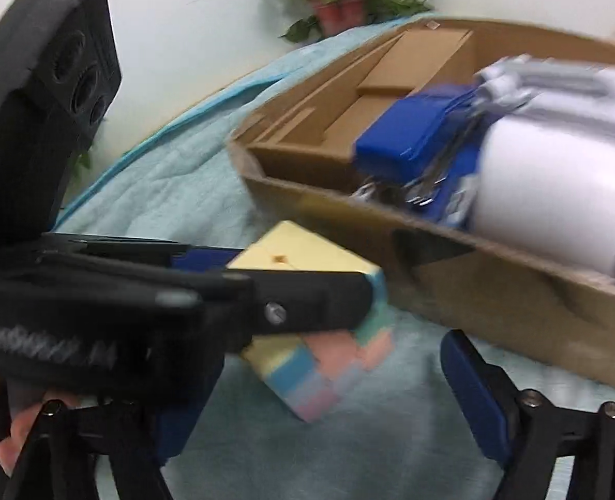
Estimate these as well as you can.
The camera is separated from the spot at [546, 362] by 11.2cm.
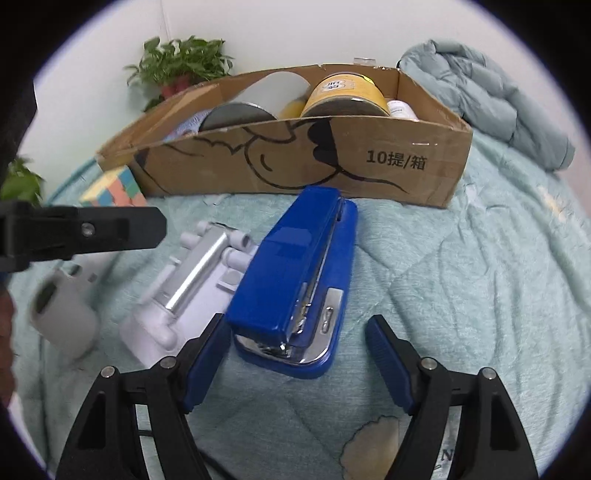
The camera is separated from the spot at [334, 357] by 10.9cm.
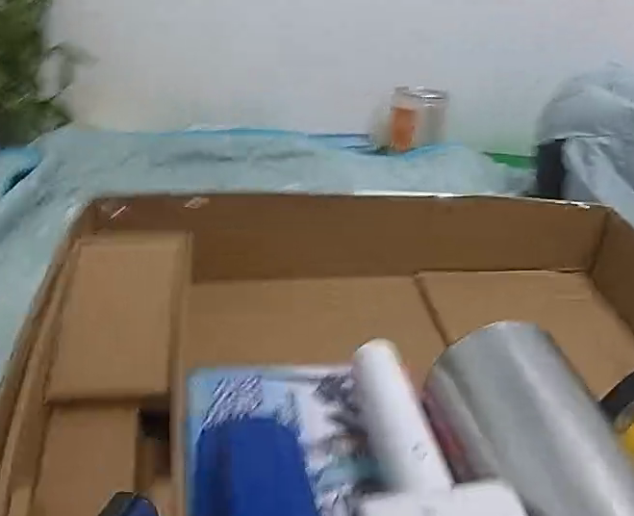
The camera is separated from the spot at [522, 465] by 22.7cm.
